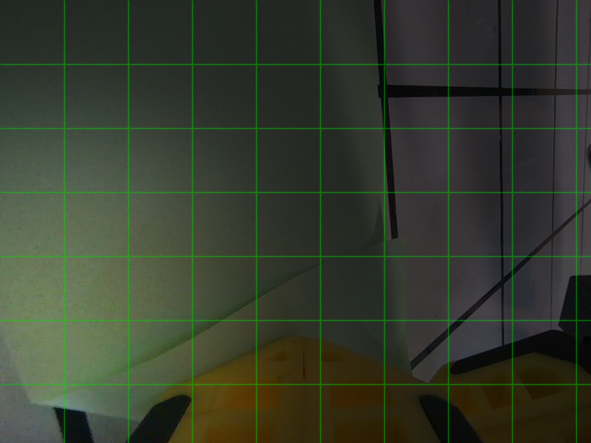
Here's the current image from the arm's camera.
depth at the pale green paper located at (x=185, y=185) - 3 inches
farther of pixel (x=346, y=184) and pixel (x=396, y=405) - pixel (x=346, y=184)
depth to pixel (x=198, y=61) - 3 inches
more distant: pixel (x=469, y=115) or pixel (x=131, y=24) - pixel (x=469, y=115)
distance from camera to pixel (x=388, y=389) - 3 inches
